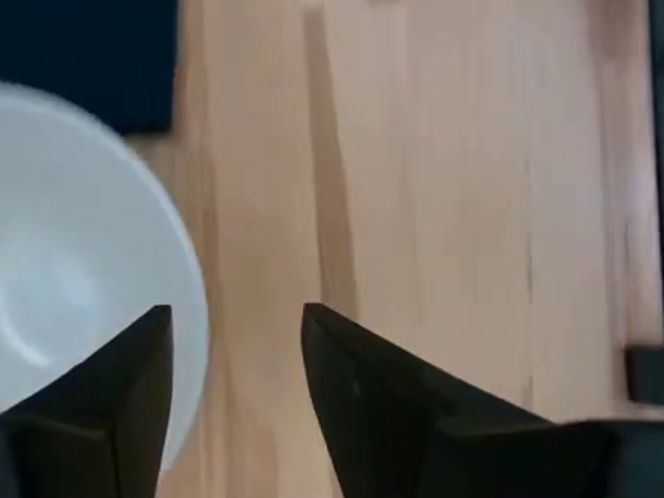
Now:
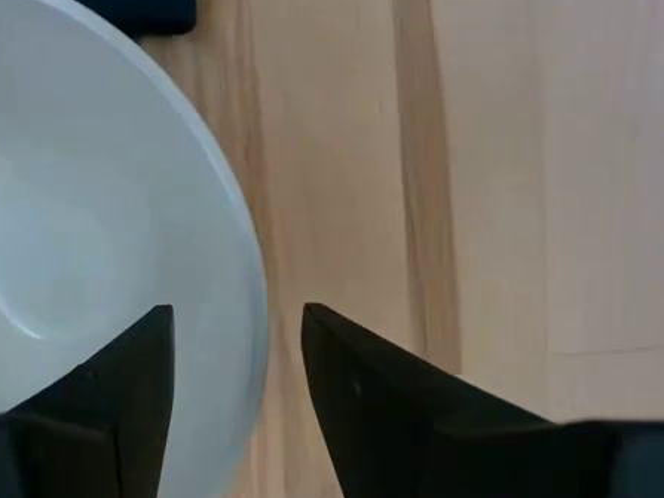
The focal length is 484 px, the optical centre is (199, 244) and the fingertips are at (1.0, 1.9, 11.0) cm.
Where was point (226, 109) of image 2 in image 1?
[190, 192]
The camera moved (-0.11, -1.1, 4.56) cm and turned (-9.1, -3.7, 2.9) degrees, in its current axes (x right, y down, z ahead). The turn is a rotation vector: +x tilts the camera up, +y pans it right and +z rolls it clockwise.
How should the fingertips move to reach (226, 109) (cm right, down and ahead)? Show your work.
Match in image 1: (190, 192)
Lens distortion: small
With the camera's turn undone = (190, 192) rotated by (9.1, 3.7, -2.9) degrees = (217, 112)
Disparity in x = 217 - 226 = -9 px, too small to triangulate
Depth by eye ~ 16.2 cm
Right of the camera = (x - centre x) * depth / focal length = (226 - 199) * 16.2 / 484 = 0.9 cm
Down from the camera = (y - centre y) * depth / focal length = (109 - 244) * 16.2 / 484 = -4.5 cm
From the fingertips = (right, down, depth) - fingertips = (0.9, -4.5, 16.2) - (1.0, 1.9, 11.0) = (-0.1, -6.4, 5.2) cm
Between the fingers? no
